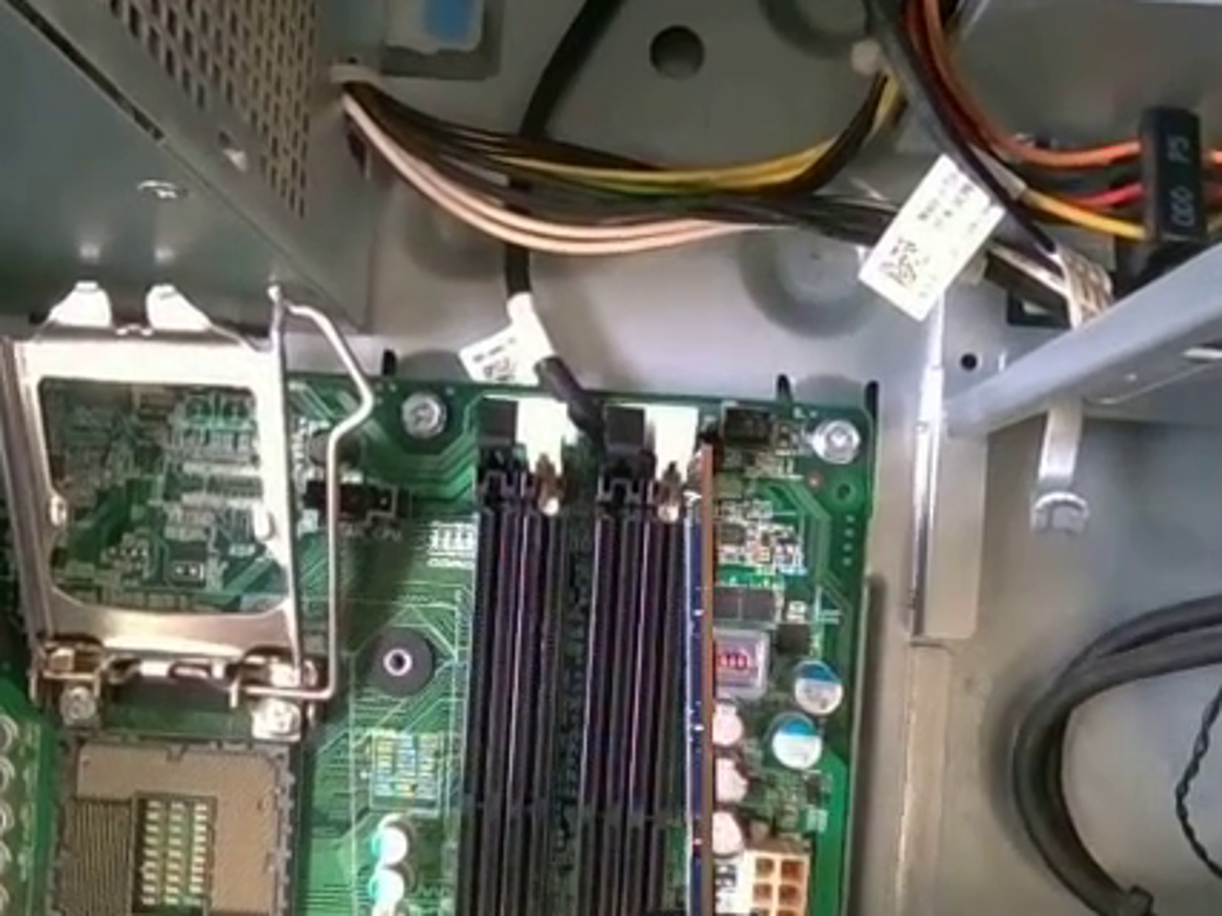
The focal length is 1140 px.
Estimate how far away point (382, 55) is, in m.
0.206
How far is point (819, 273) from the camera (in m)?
0.208
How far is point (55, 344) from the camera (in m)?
0.174
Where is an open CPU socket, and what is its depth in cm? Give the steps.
Pixel: (176, 863)
Edge pixels: (58, 851), (286, 864)
Apparent span = √((286 - 58)² + (864 - 851)²) = 228 px
Real span ≈ 4.0 cm
Distance = focal length · real span / apparent span = 1140 · 4.0 / 228 = 20.0 cm
